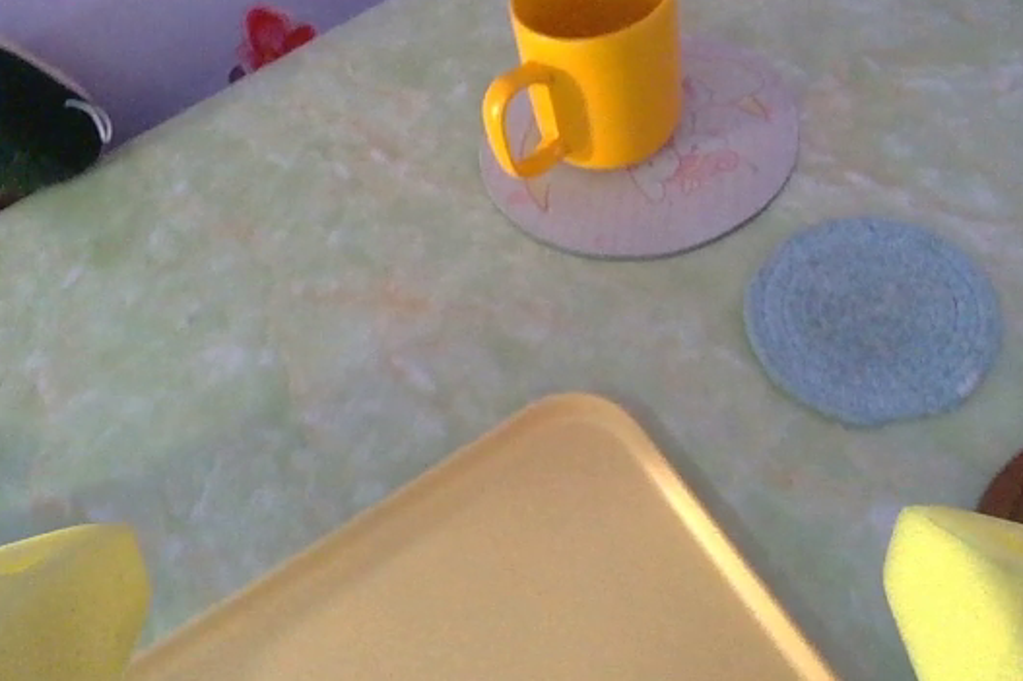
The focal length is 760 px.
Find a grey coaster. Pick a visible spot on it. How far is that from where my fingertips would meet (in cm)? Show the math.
Where the fingertips would meet: pixel (514, 551), depth ≈ 9.3 cm
Grey coaster: pixel (872, 317), depth ≈ 33.8 cm
Ahead = object depth - fingertip depth = 33.8 - 9.3 = 24.5 cm
Right of the fingertips ≈ 16.5 cm
Down from the fingertips ≈ -0.9 cm
Distance = sqrt(ahead^2 + right^2 + down^2) = sqrt(24.5^2 + 16.5^2 + (-0.9)^2) = 29.6 cm
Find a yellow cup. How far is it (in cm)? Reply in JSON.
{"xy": [596, 117], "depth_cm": 38.2}
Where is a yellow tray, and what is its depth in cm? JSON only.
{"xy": [548, 575], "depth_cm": 30.5}
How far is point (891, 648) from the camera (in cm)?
26.8
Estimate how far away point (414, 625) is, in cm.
30.4
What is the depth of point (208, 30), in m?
0.586
